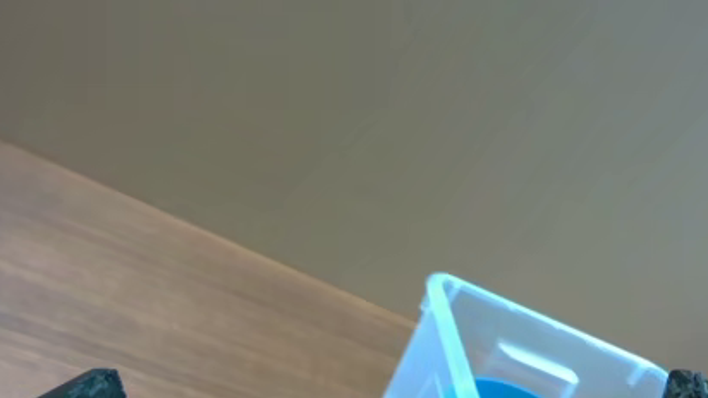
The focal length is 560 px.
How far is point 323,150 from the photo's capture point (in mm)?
604

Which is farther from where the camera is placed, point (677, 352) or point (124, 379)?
point (677, 352)

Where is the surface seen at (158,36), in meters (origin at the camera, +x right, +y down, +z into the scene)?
(-0.193, -0.162, 0.570)

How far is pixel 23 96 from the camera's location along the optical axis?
598 millimetres

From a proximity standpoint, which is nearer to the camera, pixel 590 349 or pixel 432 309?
pixel 432 309

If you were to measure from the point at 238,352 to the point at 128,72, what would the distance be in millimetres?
308

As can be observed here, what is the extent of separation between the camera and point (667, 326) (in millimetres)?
668

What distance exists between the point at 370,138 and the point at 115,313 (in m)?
0.294

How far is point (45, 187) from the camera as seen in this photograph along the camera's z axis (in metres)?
0.573

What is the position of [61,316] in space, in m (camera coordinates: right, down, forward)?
(-0.217, 0.088, 0.430)

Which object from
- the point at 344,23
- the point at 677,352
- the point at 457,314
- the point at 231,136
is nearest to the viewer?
the point at 457,314

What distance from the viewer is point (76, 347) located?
410 millimetres

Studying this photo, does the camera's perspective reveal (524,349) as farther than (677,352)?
No

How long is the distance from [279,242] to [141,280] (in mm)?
173

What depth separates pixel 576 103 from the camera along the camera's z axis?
0.574m

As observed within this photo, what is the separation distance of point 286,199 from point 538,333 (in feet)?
0.988

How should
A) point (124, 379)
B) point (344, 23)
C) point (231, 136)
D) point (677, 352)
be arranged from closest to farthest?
point (124, 379)
point (344, 23)
point (231, 136)
point (677, 352)

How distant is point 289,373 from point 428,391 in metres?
0.144

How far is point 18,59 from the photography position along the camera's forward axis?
0.585 meters

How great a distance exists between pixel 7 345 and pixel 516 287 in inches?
19.80

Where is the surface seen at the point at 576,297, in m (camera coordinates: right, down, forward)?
(0.270, 0.120, 0.657)

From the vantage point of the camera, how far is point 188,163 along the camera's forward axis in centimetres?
61.7

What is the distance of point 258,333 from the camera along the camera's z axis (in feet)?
1.685
